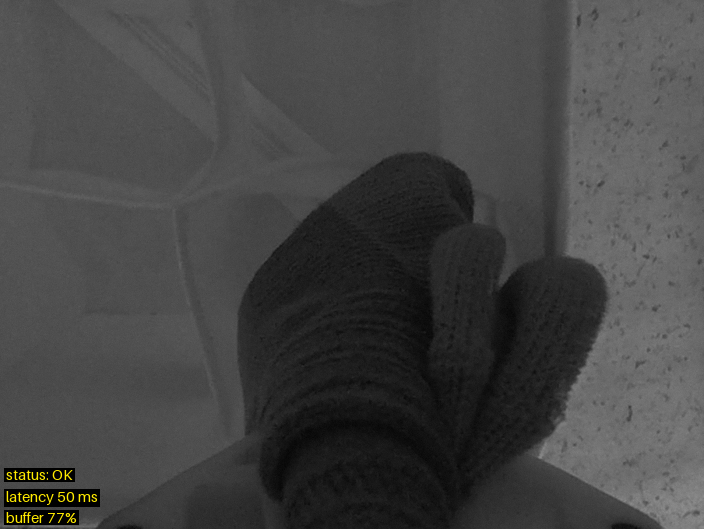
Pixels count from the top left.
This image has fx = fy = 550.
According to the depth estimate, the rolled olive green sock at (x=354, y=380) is 7.0 cm from the camera.
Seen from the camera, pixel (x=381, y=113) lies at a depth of 20.7 cm.
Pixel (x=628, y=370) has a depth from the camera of 23.8 cm.
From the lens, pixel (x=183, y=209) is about 21.5 cm away.
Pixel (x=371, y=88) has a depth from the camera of 20.6 cm.
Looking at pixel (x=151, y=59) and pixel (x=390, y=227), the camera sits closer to pixel (x=390, y=227).
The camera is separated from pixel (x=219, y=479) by 7.3 cm.
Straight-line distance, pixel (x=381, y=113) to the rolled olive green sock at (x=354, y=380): 15.6 cm.
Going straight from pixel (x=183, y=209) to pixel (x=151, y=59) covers 5.7 cm.
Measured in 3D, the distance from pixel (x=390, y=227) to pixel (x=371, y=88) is 12.3 cm.
